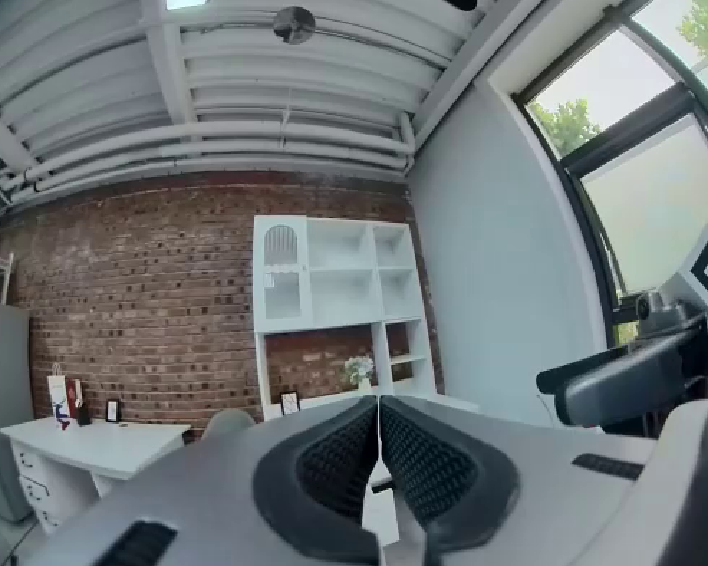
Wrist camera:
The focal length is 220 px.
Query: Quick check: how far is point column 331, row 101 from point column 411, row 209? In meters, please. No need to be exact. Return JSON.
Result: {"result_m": 1.2}
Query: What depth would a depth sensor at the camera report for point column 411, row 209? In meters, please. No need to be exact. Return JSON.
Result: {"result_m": 2.0}
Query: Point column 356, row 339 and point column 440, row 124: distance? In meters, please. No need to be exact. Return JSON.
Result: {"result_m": 1.9}
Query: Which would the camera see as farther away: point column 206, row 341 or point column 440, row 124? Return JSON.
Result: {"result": "point column 440, row 124"}
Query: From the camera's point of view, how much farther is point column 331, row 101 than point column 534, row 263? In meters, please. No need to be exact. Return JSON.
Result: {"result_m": 0.5}
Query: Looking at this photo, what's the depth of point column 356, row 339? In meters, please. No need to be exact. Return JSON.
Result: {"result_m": 1.5}
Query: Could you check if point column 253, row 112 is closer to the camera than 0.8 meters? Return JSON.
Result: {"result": false}
